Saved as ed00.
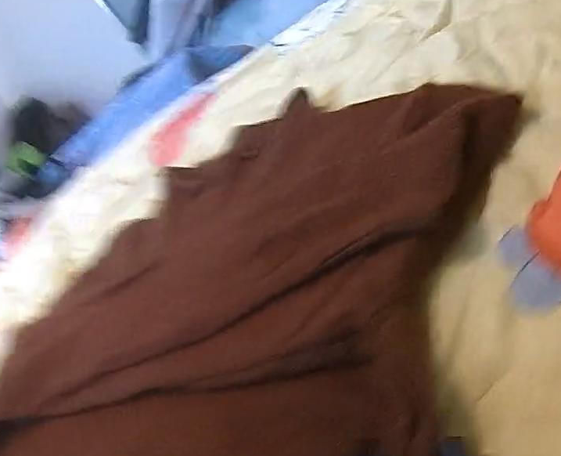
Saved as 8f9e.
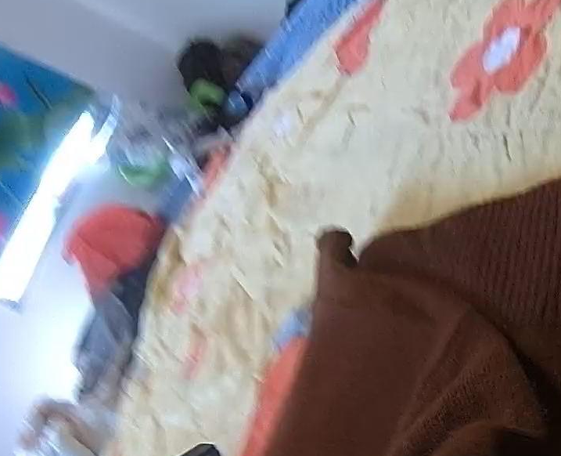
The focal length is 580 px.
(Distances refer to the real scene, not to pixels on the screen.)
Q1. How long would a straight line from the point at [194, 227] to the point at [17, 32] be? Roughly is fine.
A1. Roughly 240 cm.

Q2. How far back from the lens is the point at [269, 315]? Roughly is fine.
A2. The depth is 44 cm.

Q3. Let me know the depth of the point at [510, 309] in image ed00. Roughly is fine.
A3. The point at [510, 309] in image ed00 sits about 17 cm away.

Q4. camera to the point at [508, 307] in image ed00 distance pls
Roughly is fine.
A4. The depth is 17 cm.

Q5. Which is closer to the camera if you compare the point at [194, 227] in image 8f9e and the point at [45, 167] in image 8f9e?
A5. The point at [194, 227] in image 8f9e is in front.

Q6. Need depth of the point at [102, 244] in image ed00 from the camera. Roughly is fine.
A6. The point at [102, 244] in image ed00 sits about 53 cm away.

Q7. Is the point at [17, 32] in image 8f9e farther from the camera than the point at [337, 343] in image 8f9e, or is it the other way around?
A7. I'd go with the point at [17, 32] in image 8f9e.

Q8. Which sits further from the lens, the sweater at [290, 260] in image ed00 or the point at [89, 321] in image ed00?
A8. The point at [89, 321] in image ed00, by depth.

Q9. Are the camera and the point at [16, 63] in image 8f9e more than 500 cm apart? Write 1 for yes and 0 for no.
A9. 0

